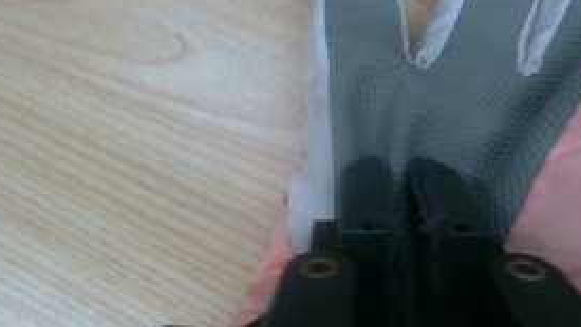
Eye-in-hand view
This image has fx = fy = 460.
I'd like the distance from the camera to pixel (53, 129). 14.1 centimetres
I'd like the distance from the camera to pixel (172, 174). 13.3 centimetres
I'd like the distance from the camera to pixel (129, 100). 14.2 centimetres
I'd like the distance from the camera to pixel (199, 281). 12.3 centimetres
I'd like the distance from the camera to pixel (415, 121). 10.3 centimetres
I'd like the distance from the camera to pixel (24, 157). 13.9 centimetres
